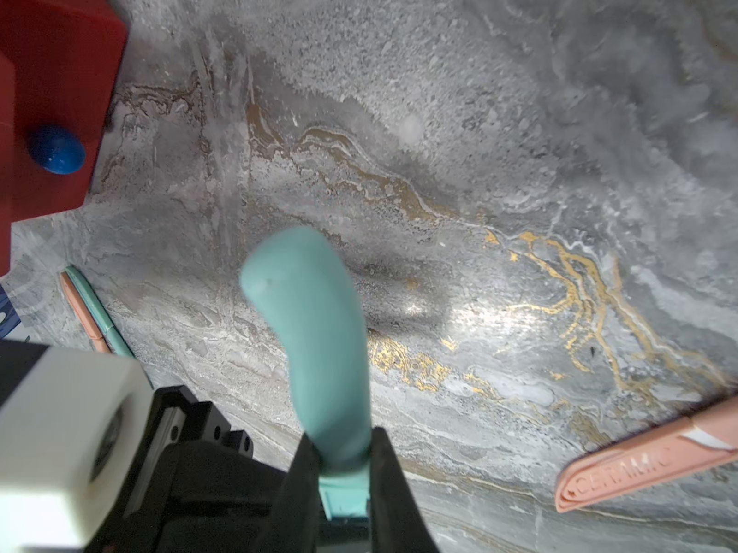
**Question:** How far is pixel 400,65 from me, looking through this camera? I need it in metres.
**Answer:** Pixel 400,65 sits about 0.138 m away.

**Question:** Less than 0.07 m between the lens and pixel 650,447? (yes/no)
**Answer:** No

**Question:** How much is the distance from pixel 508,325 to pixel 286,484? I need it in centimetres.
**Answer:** About 13.0 cm apart.

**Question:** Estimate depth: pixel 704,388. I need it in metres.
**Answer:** It's 0.141 m away.

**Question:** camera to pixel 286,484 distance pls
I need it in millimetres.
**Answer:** Roughly 71 mm from the viewpoint.

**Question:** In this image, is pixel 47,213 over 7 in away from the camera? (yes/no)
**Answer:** Yes

